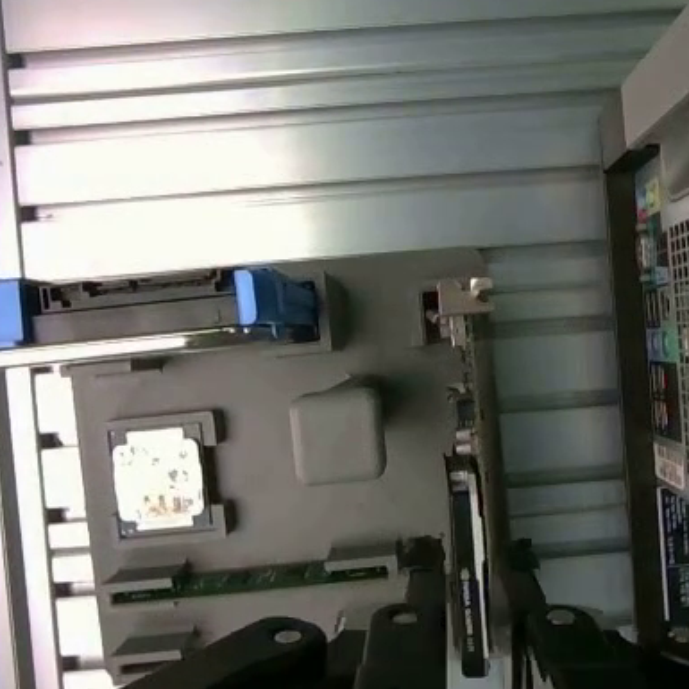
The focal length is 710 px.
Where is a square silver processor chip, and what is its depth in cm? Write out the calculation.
Position in the image: (158, 471)
Edge pixels: (154, 429), (162, 529)
Span in pixels = √((162 - 154)² + (529 - 429)²) = 100 px
True span ≈ 5.1 cm
Depth = focal length × true span / span in pixels = 710 × 5.1 / 100 = 36.2 cm
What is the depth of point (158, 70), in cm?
36.7
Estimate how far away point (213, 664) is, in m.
0.093
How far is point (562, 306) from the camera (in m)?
0.374
